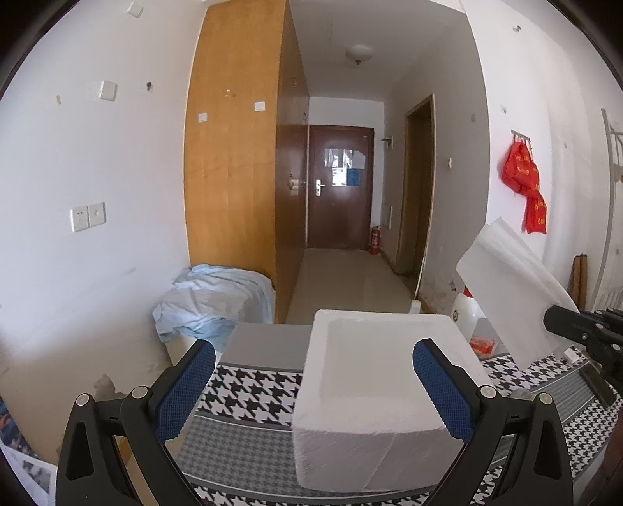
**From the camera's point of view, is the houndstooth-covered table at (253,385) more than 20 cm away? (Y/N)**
Y

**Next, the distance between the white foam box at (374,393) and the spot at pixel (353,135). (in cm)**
383.3 cm

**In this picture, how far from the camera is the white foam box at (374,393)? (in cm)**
32.1 cm

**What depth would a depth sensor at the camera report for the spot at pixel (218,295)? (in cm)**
117.0 cm

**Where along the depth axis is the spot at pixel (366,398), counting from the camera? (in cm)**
32.1 cm

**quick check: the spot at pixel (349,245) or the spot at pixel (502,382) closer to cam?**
the spot at pixel (502,382)

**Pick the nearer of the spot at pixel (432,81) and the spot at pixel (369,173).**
the spot at pixel (432,81)

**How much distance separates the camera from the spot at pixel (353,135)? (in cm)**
332.0 cm

